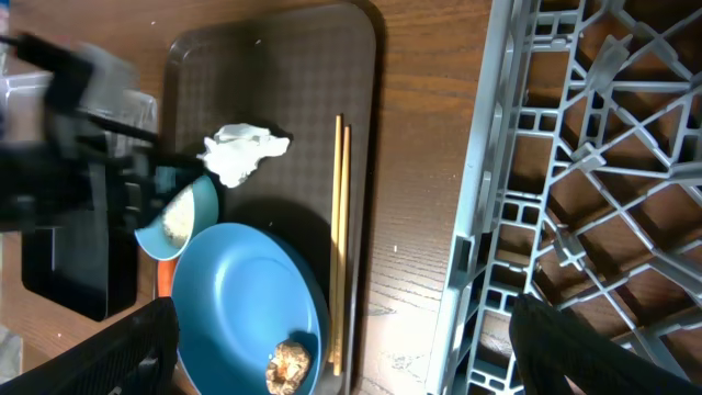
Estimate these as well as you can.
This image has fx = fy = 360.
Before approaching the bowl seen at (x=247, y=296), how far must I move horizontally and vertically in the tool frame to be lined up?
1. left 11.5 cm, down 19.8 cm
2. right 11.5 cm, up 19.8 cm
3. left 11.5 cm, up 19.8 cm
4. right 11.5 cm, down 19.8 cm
1.
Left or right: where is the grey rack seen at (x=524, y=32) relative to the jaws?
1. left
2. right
2.
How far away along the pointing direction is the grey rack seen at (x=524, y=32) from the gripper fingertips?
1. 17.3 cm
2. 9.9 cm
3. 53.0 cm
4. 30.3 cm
1.
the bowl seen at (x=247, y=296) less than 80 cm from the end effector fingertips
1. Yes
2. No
1.
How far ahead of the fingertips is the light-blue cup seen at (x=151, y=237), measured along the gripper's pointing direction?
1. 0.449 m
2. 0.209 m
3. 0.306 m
3.
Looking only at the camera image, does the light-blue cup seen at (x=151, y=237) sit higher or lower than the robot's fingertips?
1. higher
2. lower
1.
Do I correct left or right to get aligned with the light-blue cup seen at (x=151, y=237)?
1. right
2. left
2.
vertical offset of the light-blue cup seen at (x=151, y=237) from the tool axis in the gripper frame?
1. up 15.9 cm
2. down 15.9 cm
2.
